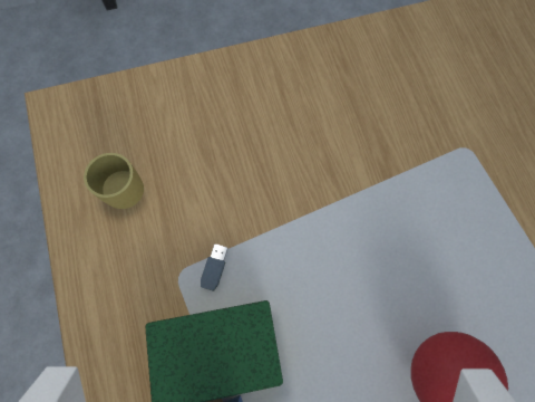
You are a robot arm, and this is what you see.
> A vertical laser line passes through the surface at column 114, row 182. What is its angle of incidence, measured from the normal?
1°
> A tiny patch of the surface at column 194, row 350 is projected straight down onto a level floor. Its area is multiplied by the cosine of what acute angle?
0°
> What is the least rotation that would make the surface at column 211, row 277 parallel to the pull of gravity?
89°
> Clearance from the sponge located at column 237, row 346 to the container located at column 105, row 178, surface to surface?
4 inches
